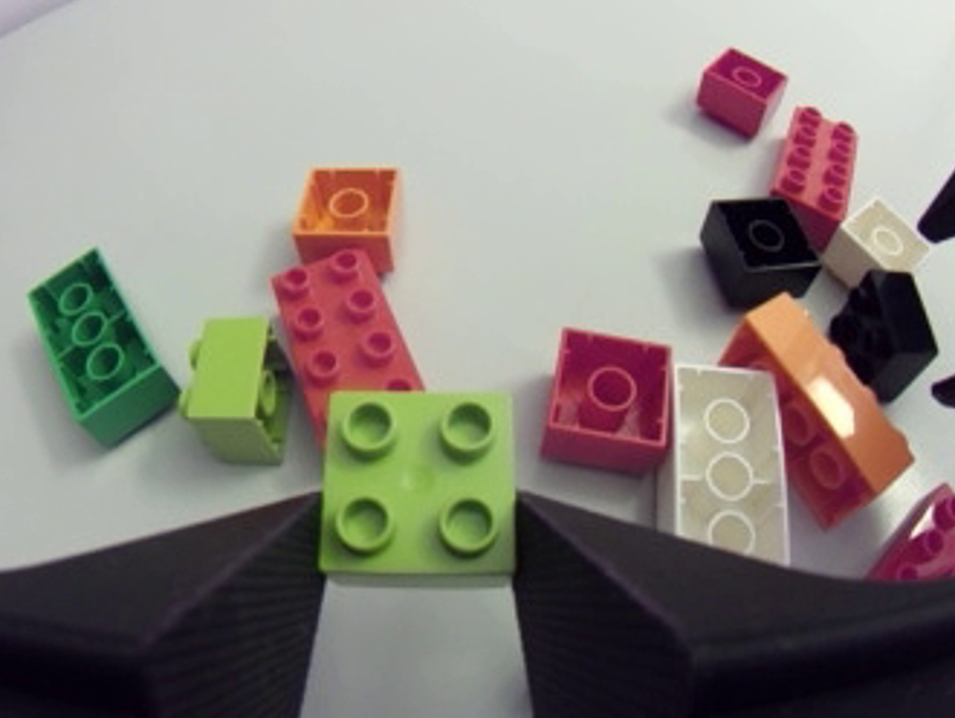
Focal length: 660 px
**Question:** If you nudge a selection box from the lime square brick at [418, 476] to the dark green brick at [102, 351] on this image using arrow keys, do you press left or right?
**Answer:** left

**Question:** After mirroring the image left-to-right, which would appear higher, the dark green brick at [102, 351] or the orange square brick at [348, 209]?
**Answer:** the orange square brick

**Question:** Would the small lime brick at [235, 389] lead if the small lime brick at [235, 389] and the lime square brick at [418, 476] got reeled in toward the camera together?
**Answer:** no

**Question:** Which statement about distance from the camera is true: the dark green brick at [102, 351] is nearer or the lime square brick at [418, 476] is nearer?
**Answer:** the lime square brick is nearer

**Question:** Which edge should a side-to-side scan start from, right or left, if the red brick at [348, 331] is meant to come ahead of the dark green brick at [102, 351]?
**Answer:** right

